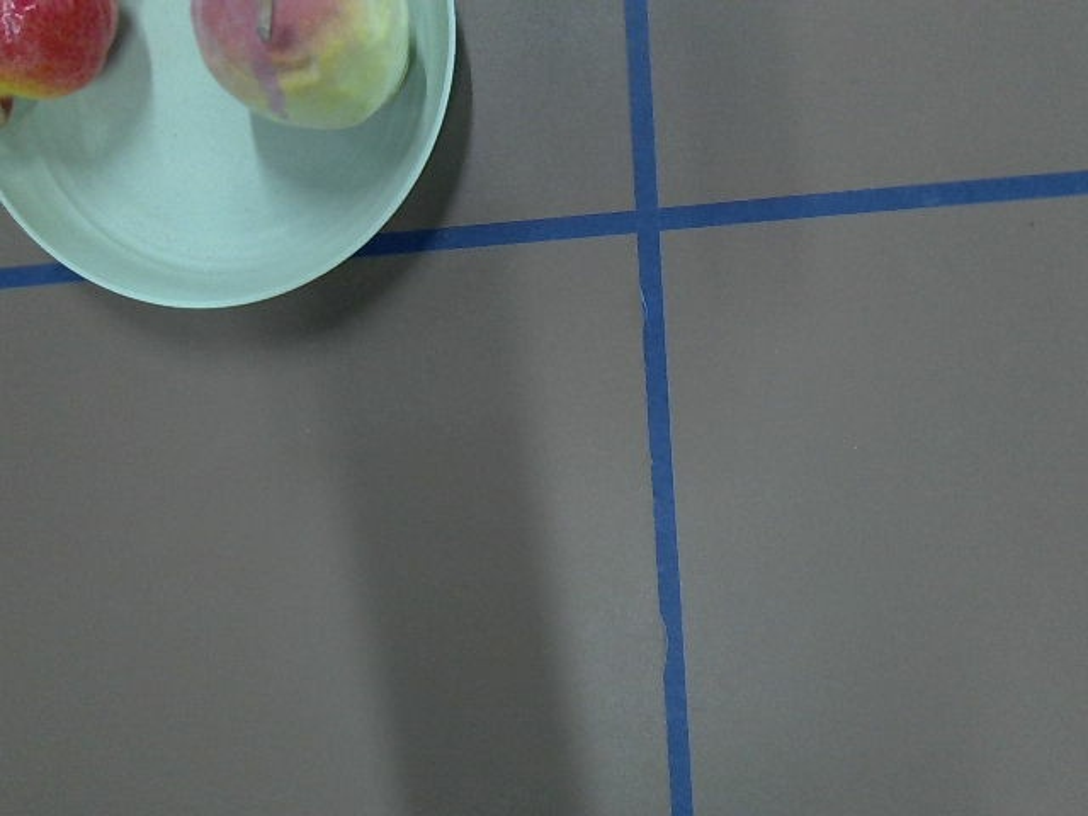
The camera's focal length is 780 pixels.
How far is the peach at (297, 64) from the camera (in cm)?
29.9
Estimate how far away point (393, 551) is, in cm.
37.7
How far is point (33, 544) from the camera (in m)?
0.395
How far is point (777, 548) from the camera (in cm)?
35.9
